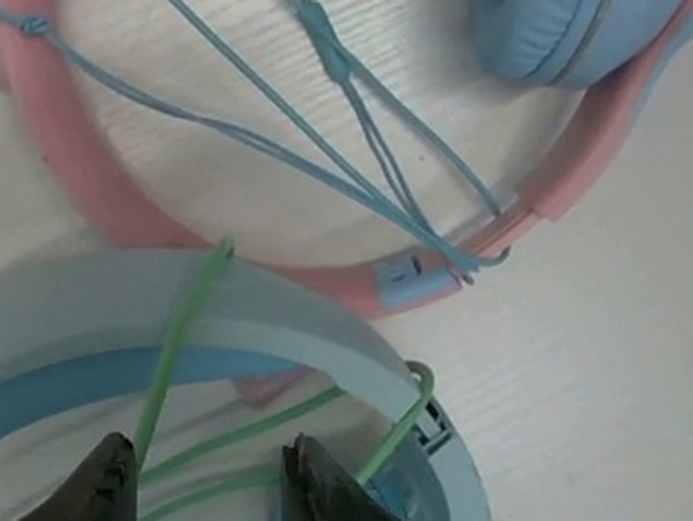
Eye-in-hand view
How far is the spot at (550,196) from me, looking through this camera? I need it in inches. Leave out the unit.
9.8
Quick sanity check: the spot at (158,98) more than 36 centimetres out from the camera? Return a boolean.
False
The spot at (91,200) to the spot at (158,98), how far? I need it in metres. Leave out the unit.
0.043
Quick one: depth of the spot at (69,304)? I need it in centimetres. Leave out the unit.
18.3
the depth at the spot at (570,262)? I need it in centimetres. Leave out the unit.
29.5
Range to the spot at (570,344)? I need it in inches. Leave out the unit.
11.9
